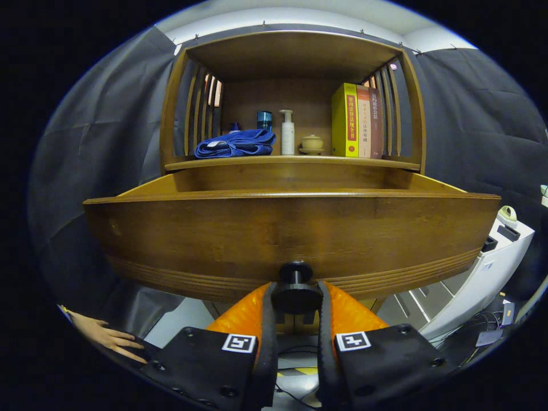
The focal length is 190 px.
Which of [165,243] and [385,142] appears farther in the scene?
[385,142]

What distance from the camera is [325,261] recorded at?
5.67 inches

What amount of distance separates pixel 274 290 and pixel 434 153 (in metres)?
1.544

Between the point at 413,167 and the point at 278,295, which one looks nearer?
the point at 278,295

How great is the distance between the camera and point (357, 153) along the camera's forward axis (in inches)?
18.98

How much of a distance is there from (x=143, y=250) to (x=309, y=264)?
0.172 metres

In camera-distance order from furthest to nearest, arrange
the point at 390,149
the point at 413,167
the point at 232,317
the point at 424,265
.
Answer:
the point at 390,149, the point at 413,167, the point at 424,265, the point at 232,317

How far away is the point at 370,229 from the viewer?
0.133m

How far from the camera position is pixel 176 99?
31.5 cm

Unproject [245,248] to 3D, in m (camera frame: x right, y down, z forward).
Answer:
(-0.024, 0.039, 0.146)

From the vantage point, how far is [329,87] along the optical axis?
0.579 metres

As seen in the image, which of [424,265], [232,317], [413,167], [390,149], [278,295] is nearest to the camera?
[232,317]

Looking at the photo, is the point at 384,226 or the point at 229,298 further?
the point at 229,298

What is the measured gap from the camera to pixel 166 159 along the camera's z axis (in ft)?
1.128

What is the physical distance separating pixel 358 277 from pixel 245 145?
0.381 m

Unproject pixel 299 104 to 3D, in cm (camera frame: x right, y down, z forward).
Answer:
(8.5, -44.0, 61.0)

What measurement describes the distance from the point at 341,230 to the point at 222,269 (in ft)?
0.359

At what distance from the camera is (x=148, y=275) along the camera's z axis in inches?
6.73

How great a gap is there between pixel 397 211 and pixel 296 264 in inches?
3.78

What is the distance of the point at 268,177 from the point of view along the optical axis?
37.8cm

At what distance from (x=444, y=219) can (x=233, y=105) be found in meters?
0.761

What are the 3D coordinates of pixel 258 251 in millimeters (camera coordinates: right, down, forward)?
(-13, 42, 145)

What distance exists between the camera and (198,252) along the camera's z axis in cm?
15.1
